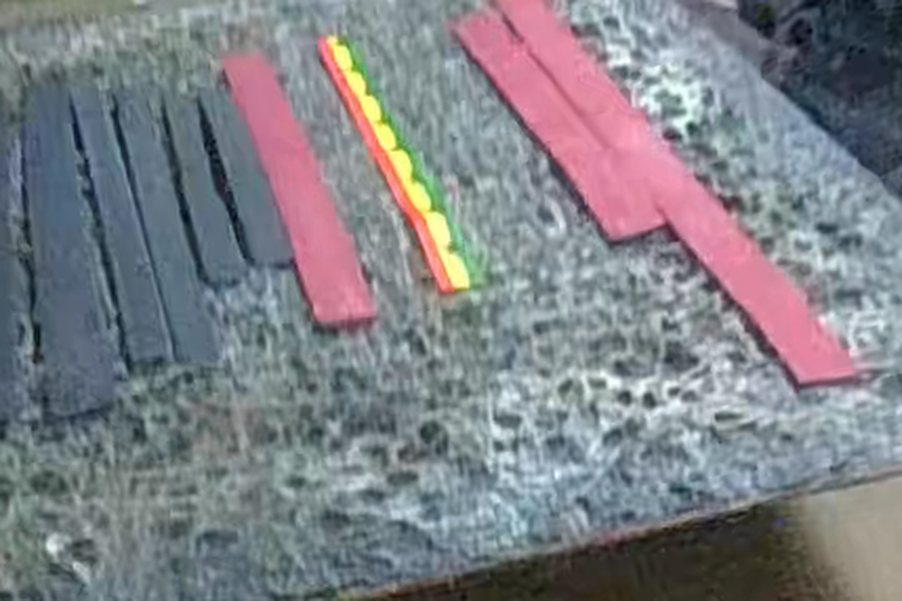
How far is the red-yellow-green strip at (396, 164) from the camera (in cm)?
62.3
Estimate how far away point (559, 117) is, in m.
0.626
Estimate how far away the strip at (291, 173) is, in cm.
61.0
